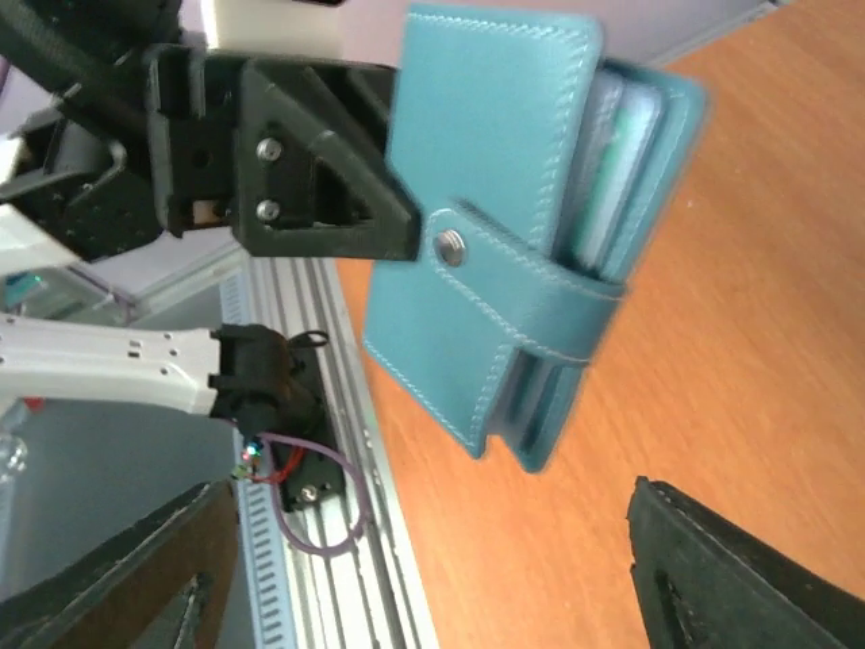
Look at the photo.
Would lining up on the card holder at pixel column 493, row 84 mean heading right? Yes.
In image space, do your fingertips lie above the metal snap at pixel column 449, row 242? No.
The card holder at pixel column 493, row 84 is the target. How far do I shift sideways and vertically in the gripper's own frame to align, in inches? right by 0.5 and up by 2.7
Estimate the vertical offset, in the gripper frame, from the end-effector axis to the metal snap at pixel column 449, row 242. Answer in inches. up by 1.2
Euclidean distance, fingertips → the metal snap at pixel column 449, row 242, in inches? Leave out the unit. 2.7
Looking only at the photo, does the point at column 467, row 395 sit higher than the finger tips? Yes.
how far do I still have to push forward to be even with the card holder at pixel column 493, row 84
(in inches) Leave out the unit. 2.2
